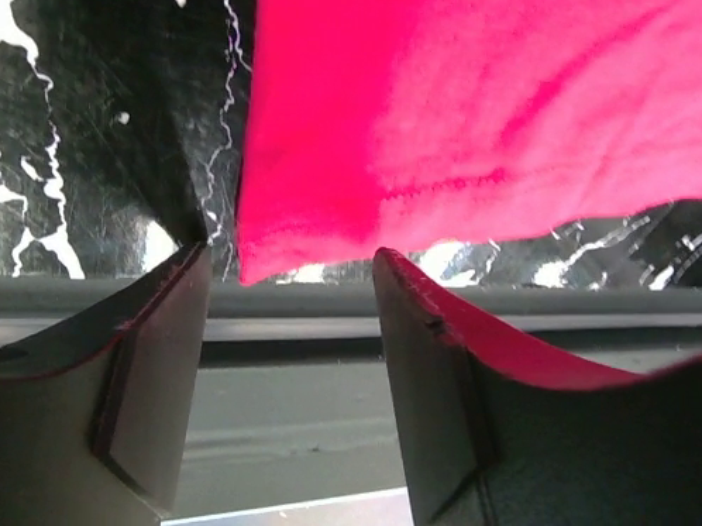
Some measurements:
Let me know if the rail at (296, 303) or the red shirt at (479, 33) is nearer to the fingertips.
rail
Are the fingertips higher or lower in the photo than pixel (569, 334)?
higher
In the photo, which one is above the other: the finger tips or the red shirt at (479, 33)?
the red shirt at (479, 33)
